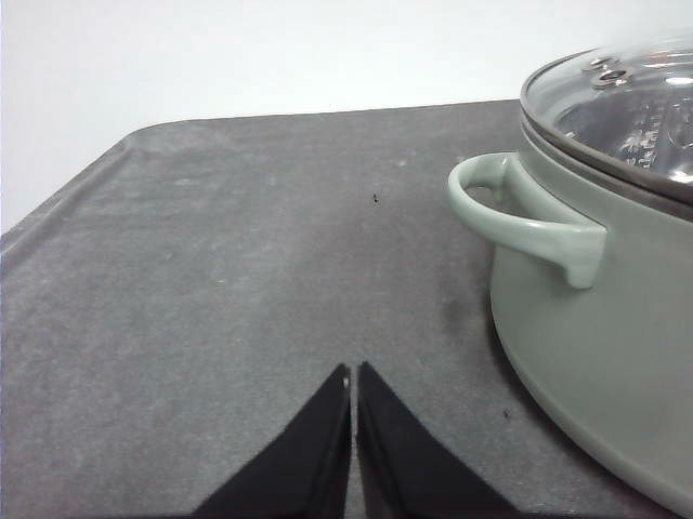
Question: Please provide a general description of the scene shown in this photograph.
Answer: A dark grey, slightly mottled surface fills most of the view, with a plain pale background behind it. A large pale green pot-like vessel with a side handle and a transparent lid stands at the right, partly out of frame. The dark tips of a gripper are visible at the bottom centre.

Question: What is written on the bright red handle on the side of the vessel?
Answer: The handle is pale green, with no visible writing.

Question: ok so the spot at (109, 231) and the spot at (175, 76), which one is further away from the camera in this shot
Answer: I think the spot at (175, 76).

Question: Compute the depth difference, the spot at (8, 87) minus the tabletop seen at (218, 271).
Answer: My estimate is 32.2cm.

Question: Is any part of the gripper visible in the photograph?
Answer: Yes, part of the gripper is visible.

